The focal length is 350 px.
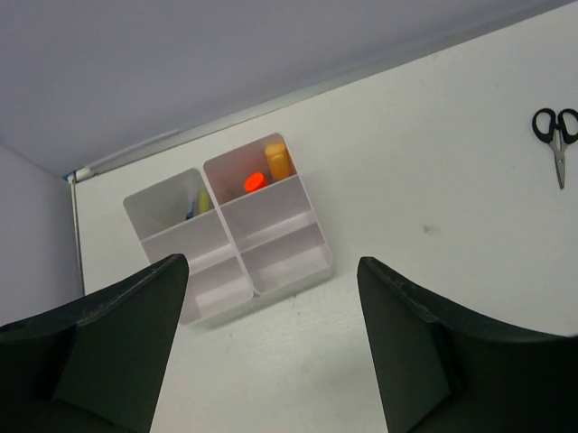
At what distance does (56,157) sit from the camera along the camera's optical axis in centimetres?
54.8

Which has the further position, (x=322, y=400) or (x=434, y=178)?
(x=434, y=178)

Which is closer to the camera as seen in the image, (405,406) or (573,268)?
(405,406)

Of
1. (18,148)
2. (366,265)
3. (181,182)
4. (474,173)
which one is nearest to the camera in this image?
(366,265)

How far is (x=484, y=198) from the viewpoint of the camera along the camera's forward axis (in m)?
0.45

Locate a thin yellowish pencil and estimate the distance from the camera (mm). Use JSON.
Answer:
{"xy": [204, 200], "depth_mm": 410}

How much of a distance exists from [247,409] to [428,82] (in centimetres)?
51.5

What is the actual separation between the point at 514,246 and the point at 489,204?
0.197ft

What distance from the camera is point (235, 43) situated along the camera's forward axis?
1.515 ft

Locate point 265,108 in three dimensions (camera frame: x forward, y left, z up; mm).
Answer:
(563, 32, 182)

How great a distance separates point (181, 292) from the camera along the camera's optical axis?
0.477ft

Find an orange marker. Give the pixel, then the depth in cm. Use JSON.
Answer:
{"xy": [256, 181], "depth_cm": 42.0}

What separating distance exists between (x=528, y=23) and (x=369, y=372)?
0.56 m

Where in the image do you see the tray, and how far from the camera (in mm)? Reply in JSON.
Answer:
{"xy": [316, 261], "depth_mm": 462}

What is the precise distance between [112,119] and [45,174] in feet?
0.51

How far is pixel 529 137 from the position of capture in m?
0.47

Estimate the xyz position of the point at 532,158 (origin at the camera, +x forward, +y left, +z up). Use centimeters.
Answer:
(46.0, -32.5, 8.5)

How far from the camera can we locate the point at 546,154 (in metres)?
0.46

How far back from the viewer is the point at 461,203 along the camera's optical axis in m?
0.46

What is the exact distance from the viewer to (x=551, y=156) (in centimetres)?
45.6
